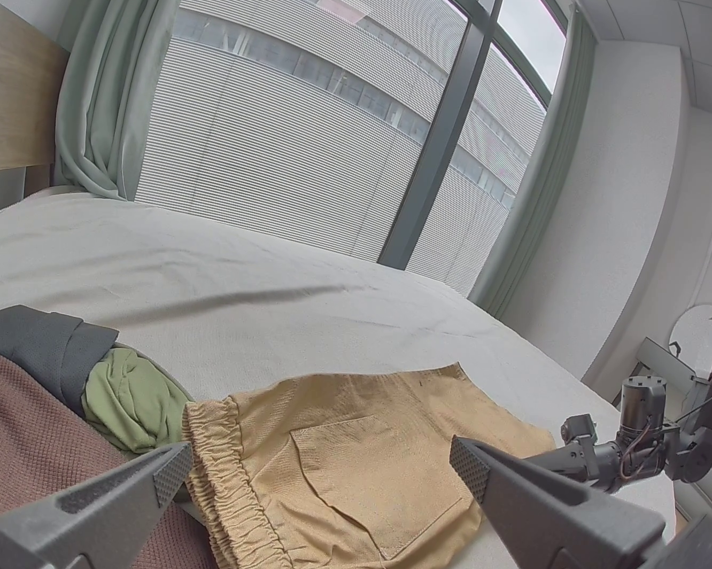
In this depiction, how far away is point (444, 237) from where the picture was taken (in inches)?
64.67

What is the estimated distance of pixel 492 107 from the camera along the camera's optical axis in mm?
1453

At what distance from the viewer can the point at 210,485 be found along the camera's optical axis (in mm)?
114

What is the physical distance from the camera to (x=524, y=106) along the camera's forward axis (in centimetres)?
158.8

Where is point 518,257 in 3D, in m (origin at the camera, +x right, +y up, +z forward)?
(1.149, 0.200, 1.846)

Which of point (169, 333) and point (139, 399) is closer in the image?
point (139, 399)

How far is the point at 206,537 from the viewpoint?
11.1cm

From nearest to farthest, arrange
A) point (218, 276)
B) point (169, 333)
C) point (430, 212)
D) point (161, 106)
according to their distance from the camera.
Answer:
1. point (169, 333)
2. point (218, 276)
3. point (161, 106)
4. point (430, 212)

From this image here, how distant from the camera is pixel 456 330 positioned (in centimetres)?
81.9

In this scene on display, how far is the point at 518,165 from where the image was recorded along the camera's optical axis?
1.718 m

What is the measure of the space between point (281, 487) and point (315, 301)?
0.438 metres

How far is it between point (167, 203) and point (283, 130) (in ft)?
1.821

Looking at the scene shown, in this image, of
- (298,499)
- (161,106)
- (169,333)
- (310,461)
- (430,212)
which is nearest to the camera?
(298,499)

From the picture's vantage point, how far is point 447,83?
1.355m

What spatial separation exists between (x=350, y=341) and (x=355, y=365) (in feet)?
0.220

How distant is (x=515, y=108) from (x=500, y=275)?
1.122 m

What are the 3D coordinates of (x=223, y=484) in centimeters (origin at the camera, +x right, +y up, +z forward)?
(-7.1, -11.1, 11.9)

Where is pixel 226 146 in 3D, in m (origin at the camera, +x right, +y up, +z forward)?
(-0.488, 0.550, 0.950)

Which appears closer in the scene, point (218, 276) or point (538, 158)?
point (218, 276)

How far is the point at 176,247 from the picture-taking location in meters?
0.535

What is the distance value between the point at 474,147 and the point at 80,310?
71.99 inches

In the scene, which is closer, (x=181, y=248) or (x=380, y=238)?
(x=181, y=248)

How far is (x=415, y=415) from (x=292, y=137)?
1138 millimetres
